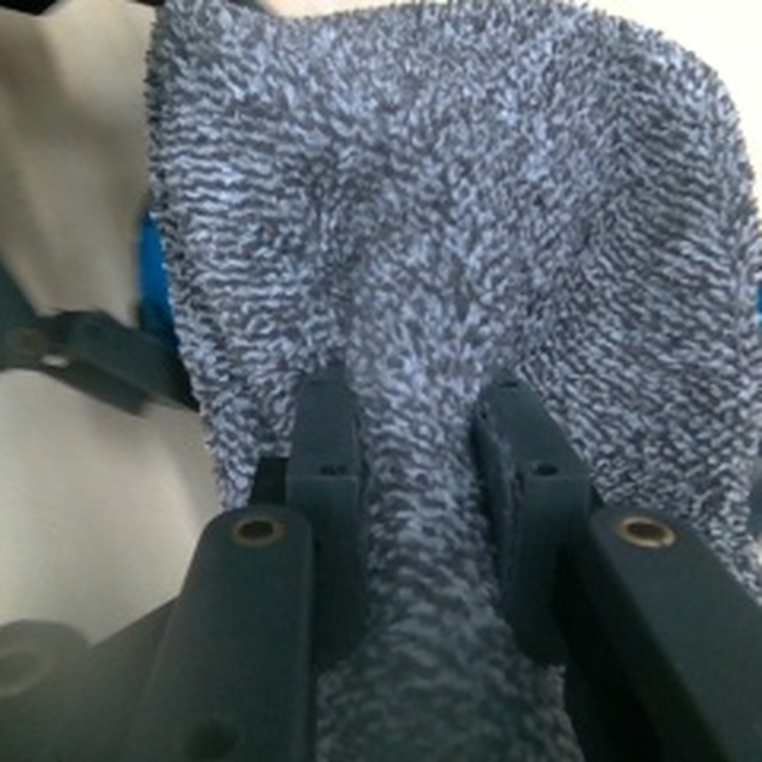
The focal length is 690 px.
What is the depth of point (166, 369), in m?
0.137
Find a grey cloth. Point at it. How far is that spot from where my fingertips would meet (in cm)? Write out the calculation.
Where the fingertips would meet: at (402, 420), depth: about 11.2 cm
Grey cloth: at (455, 252), depth: about 9.9 cm
Ahead = object depth - fingertip depth = 9.9 - 11.2 = -1.3 cm
Right of the fingertips: about 0.6 cm
Down from the fingertips: about -2.5 cm
Total distance = sqrt(ahead^2 + right^2 + down^2) = sqrt((-1.3)^2 + 0.6^2 + (-2.5)^2) = 2.9 cm
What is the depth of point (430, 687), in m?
0.075
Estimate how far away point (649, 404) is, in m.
0.100
